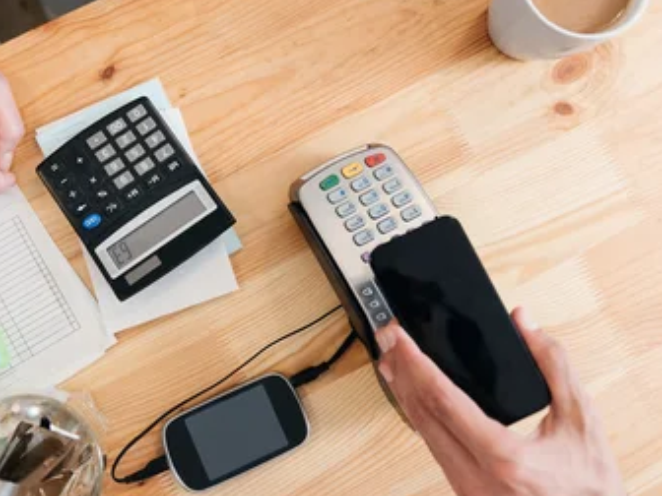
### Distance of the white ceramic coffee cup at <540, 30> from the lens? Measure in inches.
25.5 in

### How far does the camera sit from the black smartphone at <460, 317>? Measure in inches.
24.2 in

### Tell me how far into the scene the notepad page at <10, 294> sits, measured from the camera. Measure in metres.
0.693 m

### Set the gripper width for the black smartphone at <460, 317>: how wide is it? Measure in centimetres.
6.0 cm

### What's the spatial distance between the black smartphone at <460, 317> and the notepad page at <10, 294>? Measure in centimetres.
31.2 cm

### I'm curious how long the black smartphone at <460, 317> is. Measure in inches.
5.5 in

